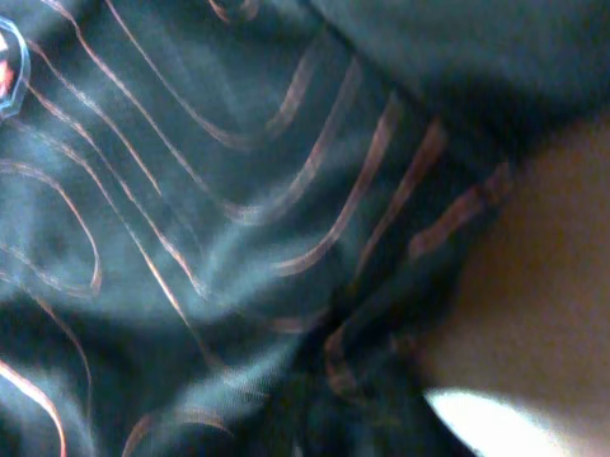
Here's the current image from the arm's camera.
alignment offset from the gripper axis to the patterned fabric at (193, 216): left 40 mm, then up 27 mm
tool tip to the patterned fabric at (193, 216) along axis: 31 mm
